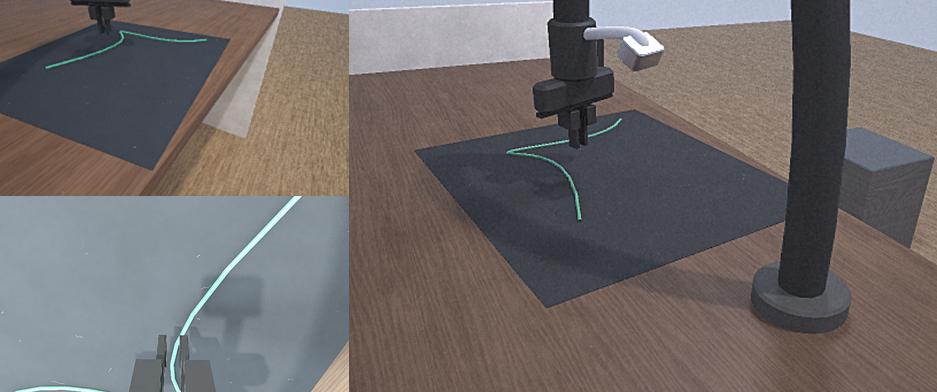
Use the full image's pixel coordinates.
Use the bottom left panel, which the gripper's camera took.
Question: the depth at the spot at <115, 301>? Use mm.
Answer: It's about 203 millimetres away.

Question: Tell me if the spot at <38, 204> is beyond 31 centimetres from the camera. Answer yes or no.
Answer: No

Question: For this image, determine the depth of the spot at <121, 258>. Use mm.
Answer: I'd say 185 millimetres.

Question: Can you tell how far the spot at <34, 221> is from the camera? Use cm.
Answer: That's 17.4 centimetres.

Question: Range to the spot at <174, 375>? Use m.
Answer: It's about 0.237 metres away.

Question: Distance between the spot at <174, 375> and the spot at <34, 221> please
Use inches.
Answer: Around 7.4 inches, point to point.

